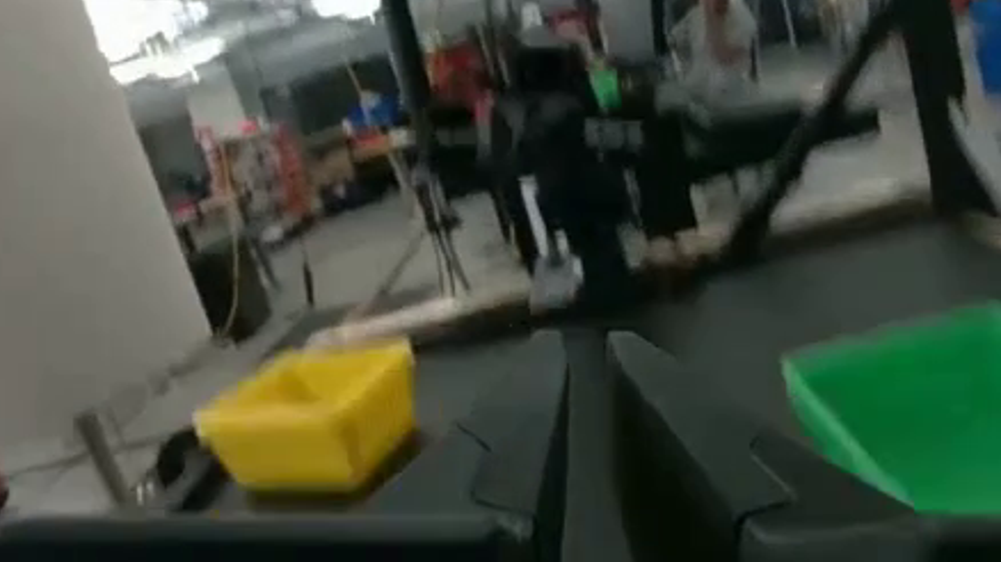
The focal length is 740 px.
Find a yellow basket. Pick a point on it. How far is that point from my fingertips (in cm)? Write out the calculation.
Where the fingertips would meet: at (587, 362), depth ≈ 11.0 cm
Yellow basket: at (300, 430), depth ≈ 54.7 cm
Forward = object depth - fingertip depth = 54.7 - 11.0 = 43.7 cm
Right of the fingertips ≈ -17.1 cm
Down from the fingertips ≈ 12.7 cm
Distance = √(forward² + right² + down²) = √(43.7² + (-17.1)² + 12.7²) = 48.6 cm
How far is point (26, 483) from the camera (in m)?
2.54
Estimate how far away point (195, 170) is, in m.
4.33
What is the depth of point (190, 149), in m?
4.32
